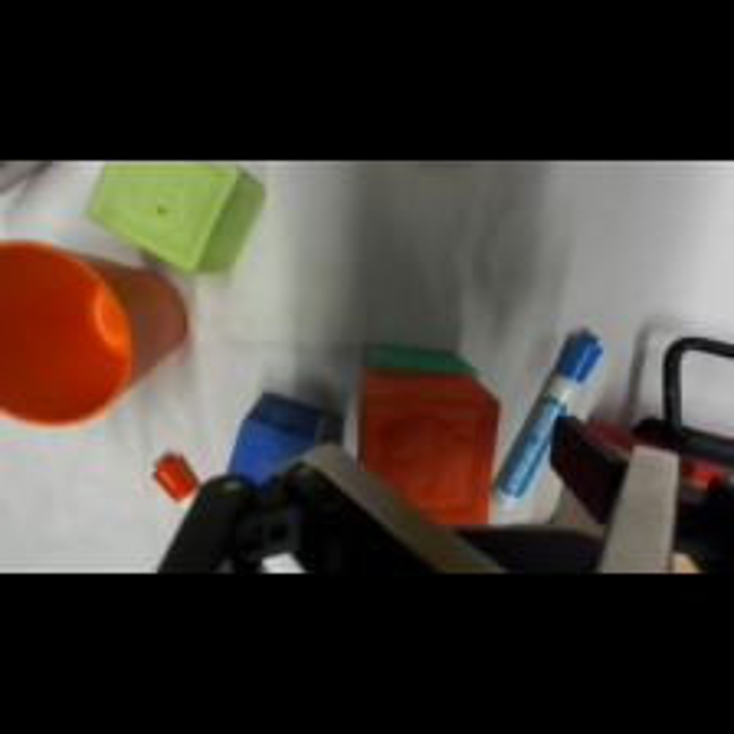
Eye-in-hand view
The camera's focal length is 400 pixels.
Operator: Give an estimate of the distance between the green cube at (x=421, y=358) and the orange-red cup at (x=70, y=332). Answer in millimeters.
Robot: Approximately 200 millimeters.
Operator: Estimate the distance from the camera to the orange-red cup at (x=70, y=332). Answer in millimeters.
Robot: Roughly 226 millimeters from the viewpoint.
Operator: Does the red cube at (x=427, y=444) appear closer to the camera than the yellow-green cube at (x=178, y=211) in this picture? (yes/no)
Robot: Yes.
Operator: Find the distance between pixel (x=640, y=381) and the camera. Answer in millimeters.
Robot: Estimated at 258 millimeters.
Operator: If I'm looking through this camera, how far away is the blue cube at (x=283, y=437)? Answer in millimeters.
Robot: I'd say 211 millimeters.
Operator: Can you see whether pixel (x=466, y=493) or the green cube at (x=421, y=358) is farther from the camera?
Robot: The farther one is the green cube at (x=421, y=358).
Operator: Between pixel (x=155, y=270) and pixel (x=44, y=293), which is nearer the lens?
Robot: Pretty sure it's pixel (x=44, y=293).
